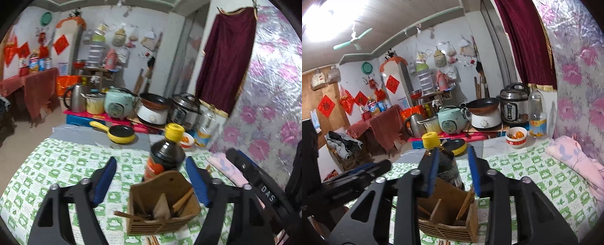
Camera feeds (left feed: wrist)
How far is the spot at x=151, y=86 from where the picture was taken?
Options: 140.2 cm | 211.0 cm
211.0 cm
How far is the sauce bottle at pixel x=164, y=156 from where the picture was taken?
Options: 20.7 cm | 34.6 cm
20.7 cm
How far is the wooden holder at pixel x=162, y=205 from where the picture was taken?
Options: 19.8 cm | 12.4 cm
19.8 cm
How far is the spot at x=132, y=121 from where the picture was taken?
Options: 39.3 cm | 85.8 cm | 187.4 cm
85.8 cm
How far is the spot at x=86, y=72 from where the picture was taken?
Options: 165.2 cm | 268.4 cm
165.2 cm
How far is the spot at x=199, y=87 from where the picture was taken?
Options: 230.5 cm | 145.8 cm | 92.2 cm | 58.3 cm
92.2 cm
